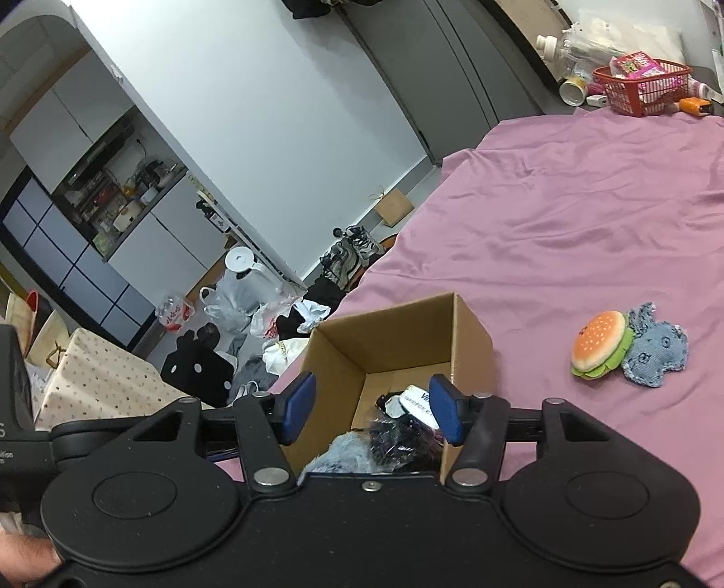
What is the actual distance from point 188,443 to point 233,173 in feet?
3.98

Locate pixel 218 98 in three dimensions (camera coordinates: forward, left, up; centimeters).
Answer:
(95.3, 54.3, 70.9)

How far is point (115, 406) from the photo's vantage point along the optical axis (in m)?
0.46

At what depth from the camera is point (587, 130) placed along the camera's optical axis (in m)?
0.39

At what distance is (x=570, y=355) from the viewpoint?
241 millimetres

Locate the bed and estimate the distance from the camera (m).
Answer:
(565, 217), 0.329 m

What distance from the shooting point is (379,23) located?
1.01 m

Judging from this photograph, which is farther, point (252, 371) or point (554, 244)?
point (252, 371)

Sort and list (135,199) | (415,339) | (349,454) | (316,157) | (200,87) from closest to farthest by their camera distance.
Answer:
1. (349,454)
2. (415,339)
3. (200,87)
4. (316,157)
5. (135,199)

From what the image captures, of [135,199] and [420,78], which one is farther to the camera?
[135,199]

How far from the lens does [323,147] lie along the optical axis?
1.24 metres

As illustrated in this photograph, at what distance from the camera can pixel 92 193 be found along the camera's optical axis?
178.2 cm

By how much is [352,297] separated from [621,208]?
356 mm

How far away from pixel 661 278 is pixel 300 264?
125.4cm

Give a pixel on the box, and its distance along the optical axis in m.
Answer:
(407, 334), 0.293 m

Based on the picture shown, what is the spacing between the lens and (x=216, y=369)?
1.22m

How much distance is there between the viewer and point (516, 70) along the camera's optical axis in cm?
52.7

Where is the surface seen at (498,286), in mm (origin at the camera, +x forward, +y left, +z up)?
(333, -132, 12)

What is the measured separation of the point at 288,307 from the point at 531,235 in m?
0.97
